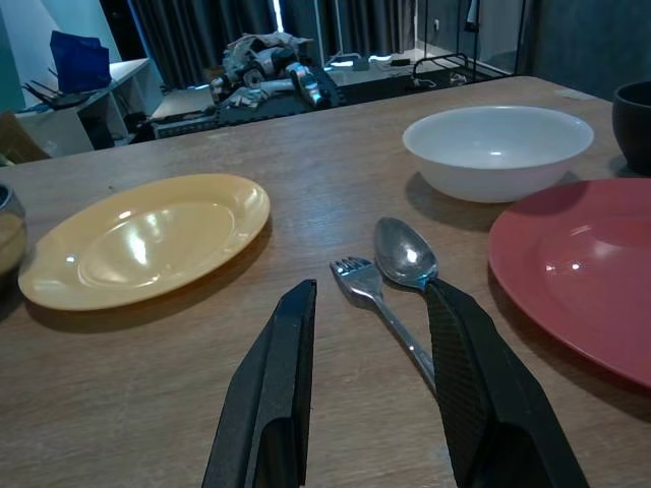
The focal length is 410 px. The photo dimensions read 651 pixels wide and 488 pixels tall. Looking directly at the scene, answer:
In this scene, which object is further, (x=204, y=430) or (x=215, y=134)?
(x=215, y=134)

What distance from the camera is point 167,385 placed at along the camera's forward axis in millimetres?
222

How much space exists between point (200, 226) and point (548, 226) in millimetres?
263

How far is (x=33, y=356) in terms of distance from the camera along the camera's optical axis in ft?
0.846

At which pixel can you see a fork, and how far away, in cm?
(358, 280), 26.5 cm

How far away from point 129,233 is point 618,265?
1.186ft

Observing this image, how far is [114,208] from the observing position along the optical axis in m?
0.392

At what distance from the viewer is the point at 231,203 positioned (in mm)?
371

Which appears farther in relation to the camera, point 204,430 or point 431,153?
point 431,153

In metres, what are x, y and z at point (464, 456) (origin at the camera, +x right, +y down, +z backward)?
(0.025, 0.040, -0.076)

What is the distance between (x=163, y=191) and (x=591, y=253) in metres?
0.357

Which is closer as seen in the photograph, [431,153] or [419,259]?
[419,259]

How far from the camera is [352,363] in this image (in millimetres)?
216

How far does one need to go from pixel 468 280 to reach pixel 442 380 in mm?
174

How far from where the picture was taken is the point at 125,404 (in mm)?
216

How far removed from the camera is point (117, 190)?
18.73 inches

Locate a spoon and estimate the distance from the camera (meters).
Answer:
[404,254], 0.276 meters

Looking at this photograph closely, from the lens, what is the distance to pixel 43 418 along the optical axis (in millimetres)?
216

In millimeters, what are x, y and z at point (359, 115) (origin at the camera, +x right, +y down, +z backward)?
(47, -179, -595)
